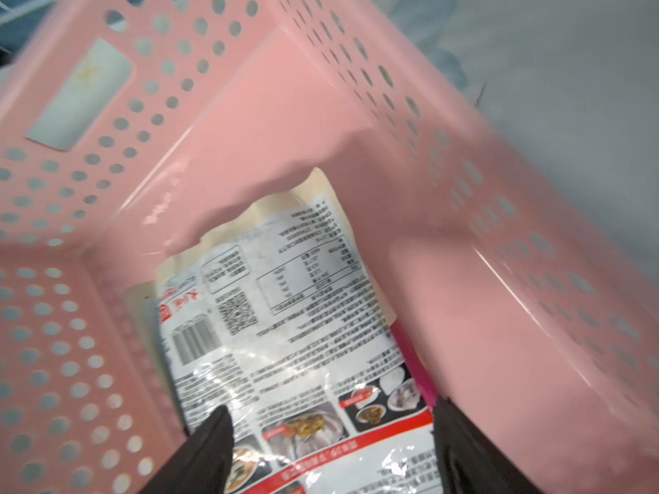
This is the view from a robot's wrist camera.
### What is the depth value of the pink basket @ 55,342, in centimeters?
about 18.0 cm

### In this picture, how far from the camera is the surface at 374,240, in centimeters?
about 16.9 cm

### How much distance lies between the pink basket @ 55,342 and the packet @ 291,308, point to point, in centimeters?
about 16.7 cm

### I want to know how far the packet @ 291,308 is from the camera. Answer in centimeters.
about 14.8 cm

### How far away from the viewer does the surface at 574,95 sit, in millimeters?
about 150 mm

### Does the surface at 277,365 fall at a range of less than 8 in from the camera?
yes

